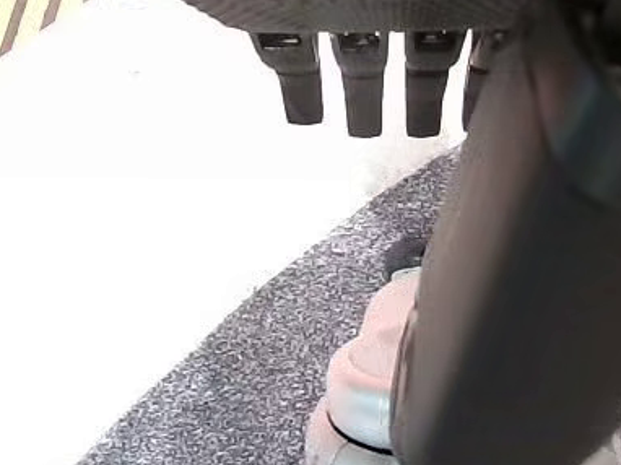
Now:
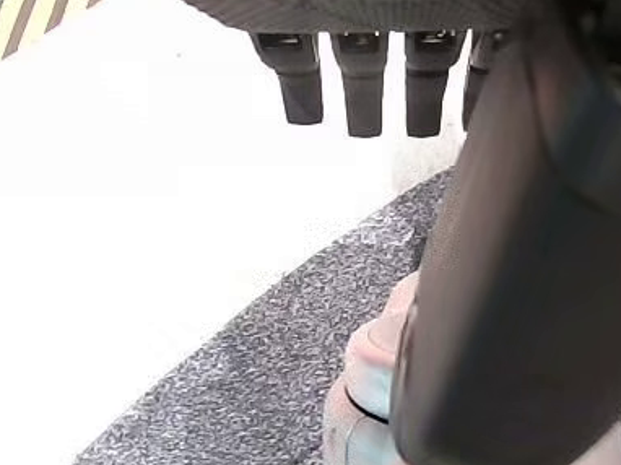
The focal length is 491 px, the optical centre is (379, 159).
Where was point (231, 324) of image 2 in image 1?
[204, 343]
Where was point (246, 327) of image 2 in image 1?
[219, 345]
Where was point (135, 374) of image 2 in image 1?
[107, 401]
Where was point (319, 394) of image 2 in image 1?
[296, 407]
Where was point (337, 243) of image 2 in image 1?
[308, 253]
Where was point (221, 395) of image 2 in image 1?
[197, 416]
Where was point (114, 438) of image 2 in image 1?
out of view
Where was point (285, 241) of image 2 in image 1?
[254, 254]
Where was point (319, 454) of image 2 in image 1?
out of view
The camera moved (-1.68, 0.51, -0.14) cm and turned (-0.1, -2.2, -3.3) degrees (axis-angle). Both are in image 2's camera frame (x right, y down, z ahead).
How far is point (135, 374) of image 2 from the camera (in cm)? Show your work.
In image 1: (107, 401)
Lens distortion: small
Corrected for the turn = (107, 401) rotated by (0.1, 2.2, 3.3) degrees = (118, 380)
Disparity in x = 118 - 135 = -17 px
Pixels from centre = 118 - 379 = -261 px
Depth = (focal length × move right - pixels from centre × move ahead) / disparity = (491 × (-1.68) - (-261) × (-0.14)) / (-17) = (-824.88 - 36.54) / (-17) = -861.42 / (-17) = 50.7 cm
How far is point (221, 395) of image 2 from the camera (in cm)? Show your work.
In image 1: (197, 416)
Lens distortion: small
Corrected for the turn = (197, 416) rotated by (0.1, 2.2, 3.3) degrees = (204, 401)
Disparity in x = 204 - 221 = -17 px
Pixels from centre = 204 - 379 = -175 px
Depth = (focal length × move right - pixels from centre × move ahead) / disparity = (491 × (-1.68) - (-175) × (-0.14)) / (-17) = (-824.88 - 24.5) / (-17) = -849.38 / (-17) = 50.0 cm
